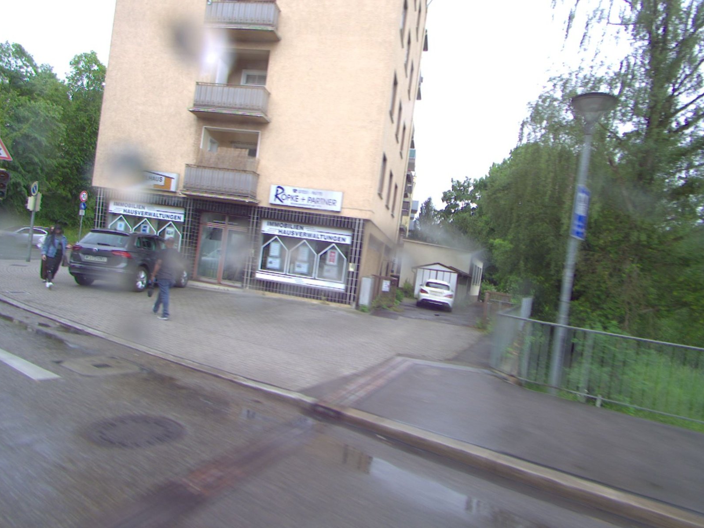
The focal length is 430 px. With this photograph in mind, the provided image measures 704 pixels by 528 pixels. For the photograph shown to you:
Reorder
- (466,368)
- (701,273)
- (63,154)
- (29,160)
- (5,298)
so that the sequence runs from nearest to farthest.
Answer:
(466,368) → (5,298) → (701,273) → (29,160) → (63,154)

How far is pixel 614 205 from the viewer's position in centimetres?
1945

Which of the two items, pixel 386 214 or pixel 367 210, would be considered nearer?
pixel 367 210

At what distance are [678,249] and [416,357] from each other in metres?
13.6

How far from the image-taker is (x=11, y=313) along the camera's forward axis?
7970 mm

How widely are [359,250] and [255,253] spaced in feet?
12.6

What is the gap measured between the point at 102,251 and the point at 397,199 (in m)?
14.2

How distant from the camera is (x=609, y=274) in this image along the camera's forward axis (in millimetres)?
18474

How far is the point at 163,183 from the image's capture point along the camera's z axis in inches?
637

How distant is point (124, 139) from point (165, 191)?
2.76 metres

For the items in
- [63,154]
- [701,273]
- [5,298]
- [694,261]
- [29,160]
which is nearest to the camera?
[5,298]

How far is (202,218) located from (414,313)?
9.09m

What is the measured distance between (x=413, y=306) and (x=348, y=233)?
7.77 meters

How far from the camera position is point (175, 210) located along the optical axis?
16.5 m

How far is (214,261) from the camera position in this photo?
1659 cm

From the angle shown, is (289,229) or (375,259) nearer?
(289,229)

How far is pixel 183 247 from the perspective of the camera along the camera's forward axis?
638 inches

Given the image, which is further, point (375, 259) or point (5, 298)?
point (375, 259)

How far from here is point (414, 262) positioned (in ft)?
106

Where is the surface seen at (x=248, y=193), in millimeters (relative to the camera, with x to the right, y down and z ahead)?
(-3602, -2365, 15180)

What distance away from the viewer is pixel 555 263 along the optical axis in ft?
80.4

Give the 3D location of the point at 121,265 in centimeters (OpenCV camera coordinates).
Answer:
(-612, 5, 1149)

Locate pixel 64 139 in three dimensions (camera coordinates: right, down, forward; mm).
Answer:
(-30827, -12835, 46732)
